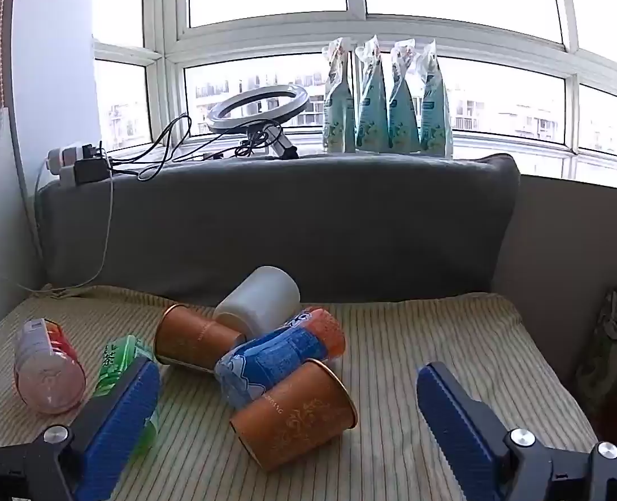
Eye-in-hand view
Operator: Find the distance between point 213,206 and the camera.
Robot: 49 centimeters.
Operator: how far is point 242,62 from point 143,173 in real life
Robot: 85 centimeters.
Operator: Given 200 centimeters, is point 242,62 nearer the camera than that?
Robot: Yes.
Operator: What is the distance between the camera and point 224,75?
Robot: 115 centimeters.
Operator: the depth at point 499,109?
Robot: 112 centimeters.
